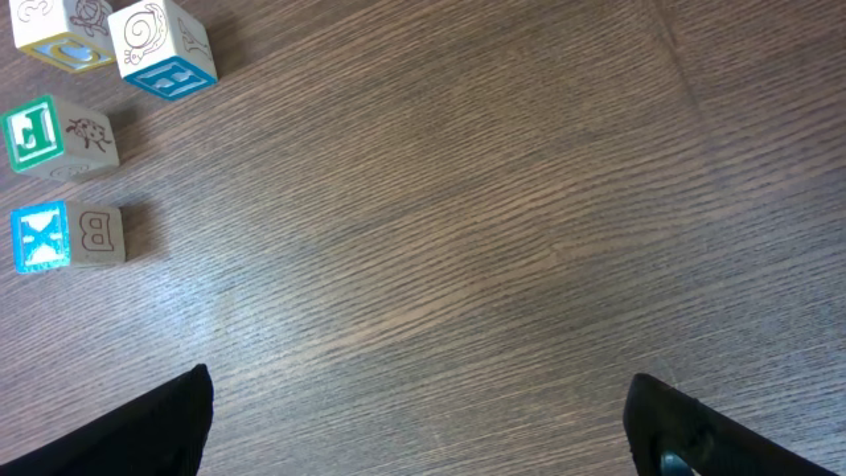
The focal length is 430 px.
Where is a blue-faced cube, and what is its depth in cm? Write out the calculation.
Pixel: (163, 50)
Edges: (118, 60), (207, 38)
Span in pixels = sqrt((207 - 118)^2 + (60 - 38)^2) = 92 px
Physical span ≈ 4.1 cm
Depth = focal length * physical span / span in pixels = 430 * 4.1 / 92 = 19.2 cm
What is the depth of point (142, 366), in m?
0.215
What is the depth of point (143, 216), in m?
0.219
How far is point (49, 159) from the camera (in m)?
0.195
